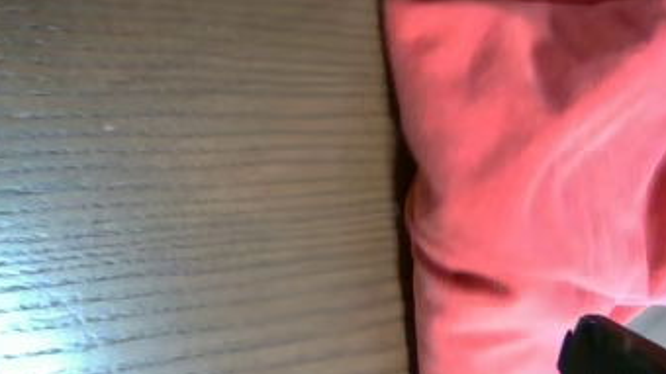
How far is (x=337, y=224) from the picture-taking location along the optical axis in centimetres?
20.4

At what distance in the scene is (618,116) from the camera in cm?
21.4

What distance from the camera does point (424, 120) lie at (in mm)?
196

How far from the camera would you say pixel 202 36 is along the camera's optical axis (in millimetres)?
157

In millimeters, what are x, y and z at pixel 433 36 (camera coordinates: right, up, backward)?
(30, 45, -191)

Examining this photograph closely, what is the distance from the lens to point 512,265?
0.703 feet

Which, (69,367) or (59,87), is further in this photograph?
(69,367)

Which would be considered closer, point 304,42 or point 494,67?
point 304,42

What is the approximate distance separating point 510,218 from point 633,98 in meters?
0.057

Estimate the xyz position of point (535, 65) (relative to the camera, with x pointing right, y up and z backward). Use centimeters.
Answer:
(6.2, 3.8, -20.1)

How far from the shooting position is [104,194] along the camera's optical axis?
0.155 metres

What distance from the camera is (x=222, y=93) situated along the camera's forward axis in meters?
0.166

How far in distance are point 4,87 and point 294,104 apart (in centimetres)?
7.8

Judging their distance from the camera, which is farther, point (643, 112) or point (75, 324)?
point (643, 112)

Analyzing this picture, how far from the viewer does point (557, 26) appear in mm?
207

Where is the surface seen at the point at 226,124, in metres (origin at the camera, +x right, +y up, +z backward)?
(-0.029, 0.017, -0.169)

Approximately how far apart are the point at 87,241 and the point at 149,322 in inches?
1.24

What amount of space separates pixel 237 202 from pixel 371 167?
47mm

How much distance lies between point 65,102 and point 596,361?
118 millimetres

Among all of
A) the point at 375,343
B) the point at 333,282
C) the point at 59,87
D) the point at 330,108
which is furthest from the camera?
the point at 375,343

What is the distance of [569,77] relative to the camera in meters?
0.204

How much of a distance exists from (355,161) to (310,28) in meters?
0.046

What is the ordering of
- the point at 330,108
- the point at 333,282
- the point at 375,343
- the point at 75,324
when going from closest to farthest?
the point at 75,324 < the point at 330,108 < the point at 333,282 < the point at 375,343
